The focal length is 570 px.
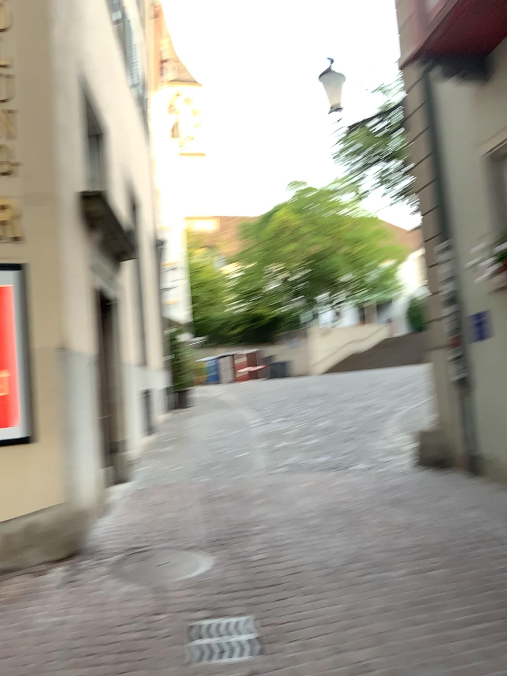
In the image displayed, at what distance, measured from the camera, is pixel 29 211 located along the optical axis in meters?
4.78

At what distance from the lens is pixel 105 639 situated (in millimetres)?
3189

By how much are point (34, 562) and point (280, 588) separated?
76.4 inches

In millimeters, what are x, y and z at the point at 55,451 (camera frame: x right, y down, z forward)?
(-1660, 963, 4727)

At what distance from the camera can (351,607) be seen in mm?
3377

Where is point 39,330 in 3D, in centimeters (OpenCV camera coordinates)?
(-178, -5, 471)

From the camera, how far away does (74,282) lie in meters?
4.82

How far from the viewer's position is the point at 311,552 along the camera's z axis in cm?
427

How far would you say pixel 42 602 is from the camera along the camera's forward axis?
370 cm

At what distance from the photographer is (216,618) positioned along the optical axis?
341 centimetres

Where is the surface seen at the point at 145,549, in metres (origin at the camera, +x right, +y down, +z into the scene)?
(-0.88, 1.71, 4.54)

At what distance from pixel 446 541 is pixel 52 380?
3351 mm

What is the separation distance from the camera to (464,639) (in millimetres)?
2904

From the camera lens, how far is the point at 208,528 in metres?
4.95
